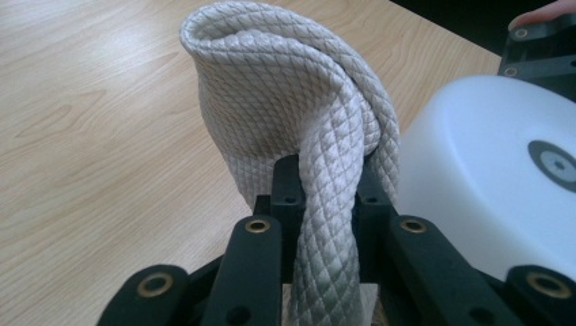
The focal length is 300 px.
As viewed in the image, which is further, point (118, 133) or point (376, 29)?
point (376, 29)

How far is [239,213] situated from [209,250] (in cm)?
2.8

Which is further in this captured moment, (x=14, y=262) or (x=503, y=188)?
(x=14, y=262)

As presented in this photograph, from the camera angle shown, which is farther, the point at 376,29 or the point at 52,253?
the point at 376,29

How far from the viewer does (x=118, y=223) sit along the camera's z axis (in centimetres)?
16.4

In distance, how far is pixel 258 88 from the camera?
0.087m

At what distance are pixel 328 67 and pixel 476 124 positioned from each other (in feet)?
0.161

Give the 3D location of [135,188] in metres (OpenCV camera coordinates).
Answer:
(-0.092, 0.016, 0.178)

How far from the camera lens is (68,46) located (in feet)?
0.767

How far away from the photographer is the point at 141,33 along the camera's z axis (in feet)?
0.861

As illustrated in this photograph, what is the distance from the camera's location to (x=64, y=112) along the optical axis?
19.8cm

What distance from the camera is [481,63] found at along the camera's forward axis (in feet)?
1.221

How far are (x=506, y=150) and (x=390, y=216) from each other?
1.73 inches

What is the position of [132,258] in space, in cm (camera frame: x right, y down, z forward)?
(-8.2, 5.1, 15.6)

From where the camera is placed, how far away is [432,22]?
0.443 meters

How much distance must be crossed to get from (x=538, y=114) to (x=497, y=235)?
2.21 inches

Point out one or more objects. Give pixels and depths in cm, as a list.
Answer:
- container (489, 184): 7.5 cm
- cloth (285, 102): 8.8 cm

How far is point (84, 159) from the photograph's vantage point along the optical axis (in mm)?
182
